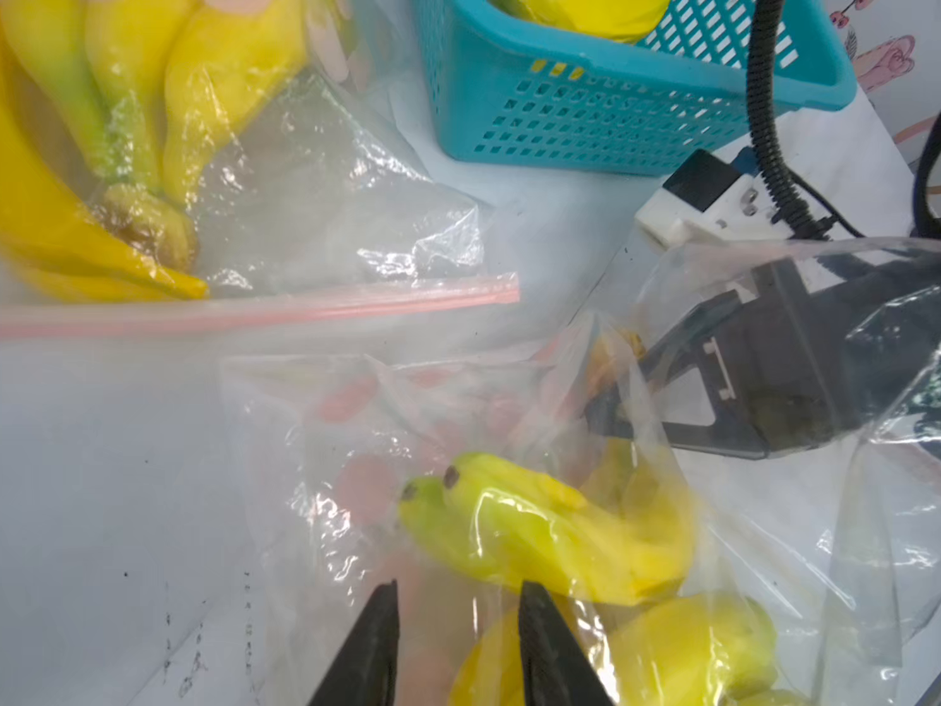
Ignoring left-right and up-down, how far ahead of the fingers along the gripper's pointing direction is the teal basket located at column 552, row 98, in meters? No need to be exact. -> ~0.19 meters
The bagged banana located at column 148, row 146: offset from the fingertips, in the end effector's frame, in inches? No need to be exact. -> 4 inches left, 3 inches up, 4 inches forward
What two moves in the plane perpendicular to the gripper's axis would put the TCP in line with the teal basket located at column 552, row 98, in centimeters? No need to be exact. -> 5 centimeters right, 10 centimeters up
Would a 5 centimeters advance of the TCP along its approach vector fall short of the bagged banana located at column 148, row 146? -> yes
